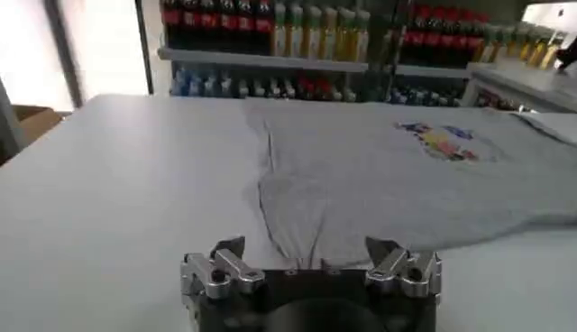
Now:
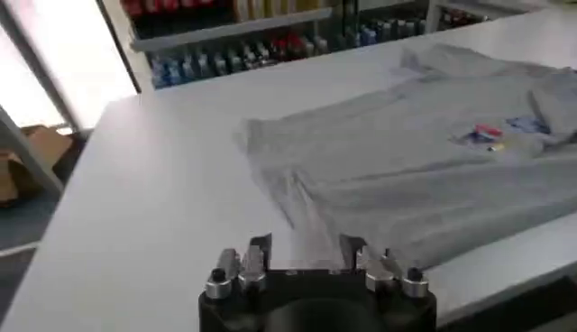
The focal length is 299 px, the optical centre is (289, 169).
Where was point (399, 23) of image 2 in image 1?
[433, 95]
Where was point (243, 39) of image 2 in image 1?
[273, 74]
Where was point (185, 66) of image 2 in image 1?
[207, 84]
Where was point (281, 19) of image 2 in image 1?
[316, 63]
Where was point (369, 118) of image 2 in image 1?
[405, 187]
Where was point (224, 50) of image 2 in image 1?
[251, 79]
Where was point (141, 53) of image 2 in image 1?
[168, 62]
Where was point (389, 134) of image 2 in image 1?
[431, 216]
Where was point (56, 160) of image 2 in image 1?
hidden
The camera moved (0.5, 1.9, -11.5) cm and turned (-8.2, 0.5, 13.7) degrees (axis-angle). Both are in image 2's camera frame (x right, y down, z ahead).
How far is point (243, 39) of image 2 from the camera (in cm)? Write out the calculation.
Match in image 1: (273, 74)
Lens distortion: small
Without the rotation = (273, 74) rotated by (8.2, -0.5, -13.7) degrees = (241, 32)
Parallax in y = 32 − 39 = -7 px, too small to triangulate
Estimated depth ≈ 152.3 cm
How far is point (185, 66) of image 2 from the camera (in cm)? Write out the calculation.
Match in image 1: (207, 84)
Lens distortion: small
Without the rotation = (207, 84) rotated by (8.2, -0.5, -13.7) degrees = (176, 59)
Parallax in x = 176 − 185 = -9 px, too small to triangulate
Estimated depth ≈ 134.1 cm
